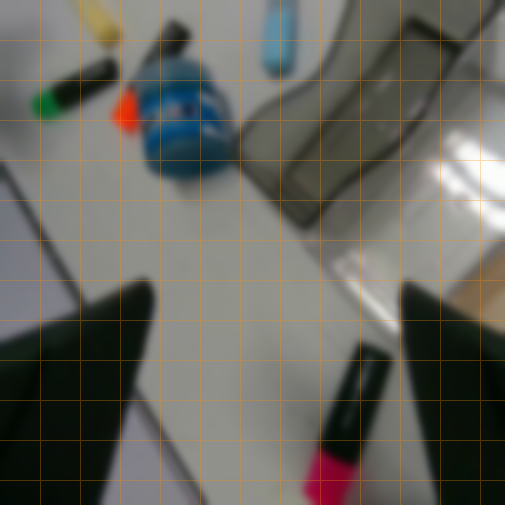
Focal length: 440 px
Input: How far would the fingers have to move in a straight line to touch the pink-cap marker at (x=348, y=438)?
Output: approx. 170 millimetres
